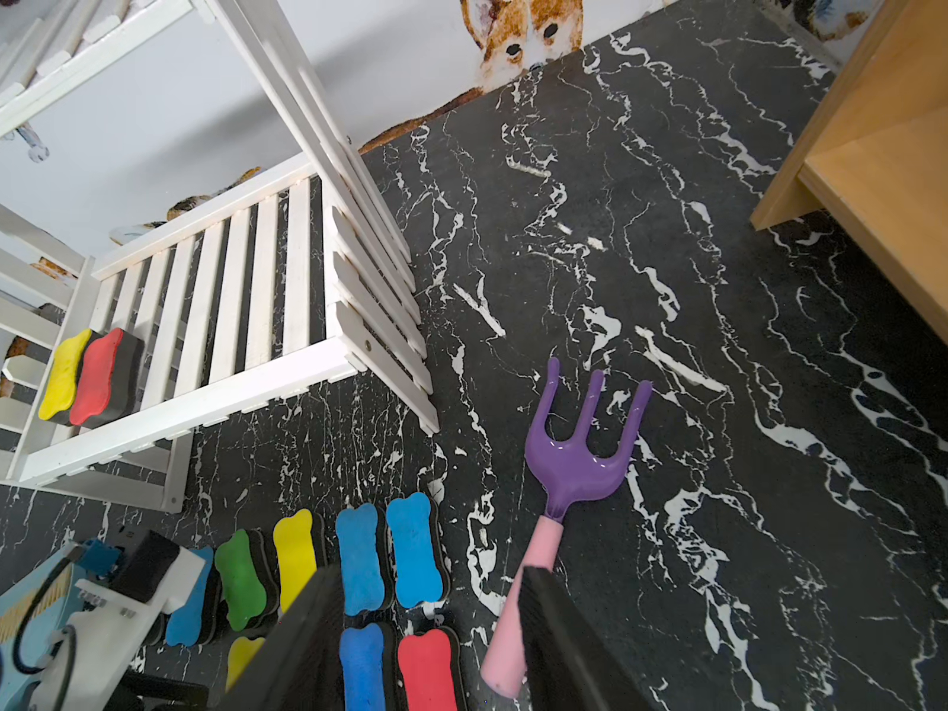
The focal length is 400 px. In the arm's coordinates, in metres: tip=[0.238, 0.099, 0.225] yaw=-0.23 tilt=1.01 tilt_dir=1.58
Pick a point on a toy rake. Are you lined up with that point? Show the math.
Toy rake: pixel (576, 468)
Where the gripper would land, going straight down: (547, 591)
Offset right in the image: about 0.031 m
Offset up in the image: about 0.072 m
Image right, in the arm's axes = (cos(yaw), sin(yaw)) = (cos(-0.23), sin(-0.23)) = (0.974, -0.228)
Image up, in the arm's axes = (-sin(yaw), cos(yaw)) = (0.228, 0.974)
Move = offset right * image right + offset up * image up = 0.031 * (0.974, -0.228) + 0.072 * (0.228, 0.974) = (0.047, 0.063) m
Target = tip + move = (0.238, 0.099) + (0.047, 0.063) = (0.285, 0.162) m
Distance to move = sqrt(0.047^2 + 0.063^2) = 0.079 m
Lined up (within 0.02 m)? 0.079 >= 0.02, so no
